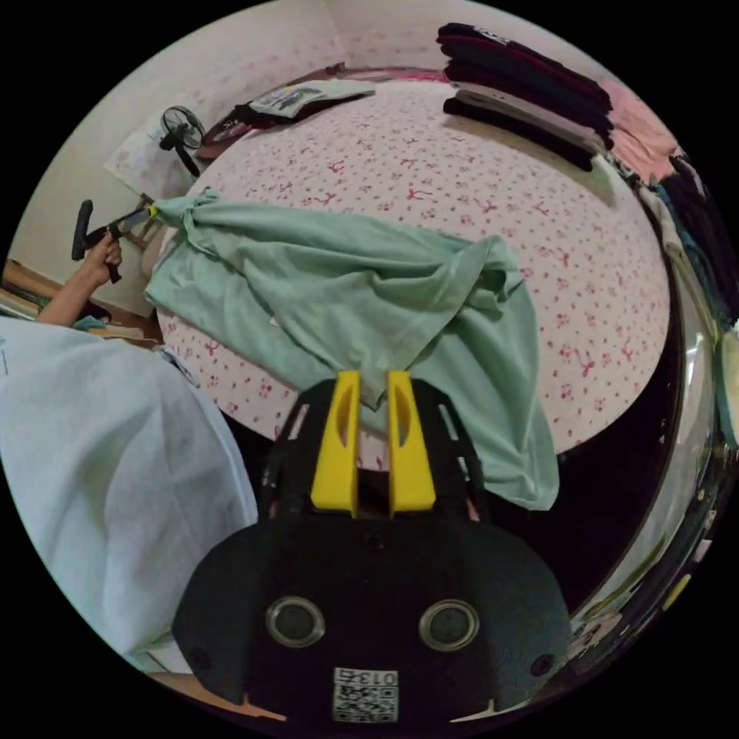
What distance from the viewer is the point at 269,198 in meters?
0.264

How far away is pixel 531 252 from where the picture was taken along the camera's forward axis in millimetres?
184

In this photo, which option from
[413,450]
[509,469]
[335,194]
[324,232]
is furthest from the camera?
[335,194]

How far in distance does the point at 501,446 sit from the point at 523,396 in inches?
1.81

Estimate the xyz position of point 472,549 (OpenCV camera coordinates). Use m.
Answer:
(0.026, 0.044, 0.040)

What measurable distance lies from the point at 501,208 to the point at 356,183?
202 millimetres

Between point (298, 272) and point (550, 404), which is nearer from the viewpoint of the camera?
point (550, 404)

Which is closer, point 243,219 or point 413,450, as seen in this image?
point 413,450

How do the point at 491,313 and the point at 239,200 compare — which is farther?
the point at 239,200

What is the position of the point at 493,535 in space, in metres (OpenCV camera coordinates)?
(0.033, 0.043, 0.043)

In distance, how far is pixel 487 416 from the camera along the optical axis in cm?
16.8

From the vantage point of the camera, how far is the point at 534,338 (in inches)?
6.48

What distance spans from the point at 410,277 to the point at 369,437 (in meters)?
0.152

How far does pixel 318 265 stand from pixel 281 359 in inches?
4.11

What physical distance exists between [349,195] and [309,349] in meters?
0.225

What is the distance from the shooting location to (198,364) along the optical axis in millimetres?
238

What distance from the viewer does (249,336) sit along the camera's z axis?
217mm

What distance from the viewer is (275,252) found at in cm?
20.7

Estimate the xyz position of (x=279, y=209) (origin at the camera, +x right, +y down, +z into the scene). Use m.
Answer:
(-0.124, -0.227, 0.230)

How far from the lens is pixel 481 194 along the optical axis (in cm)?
20.4

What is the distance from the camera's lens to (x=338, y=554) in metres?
0.041

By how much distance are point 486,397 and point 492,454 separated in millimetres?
50

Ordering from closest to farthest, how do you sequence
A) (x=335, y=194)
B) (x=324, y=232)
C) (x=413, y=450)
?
(x=413, y=450), (x=324, y=232), (x=335, y=194)
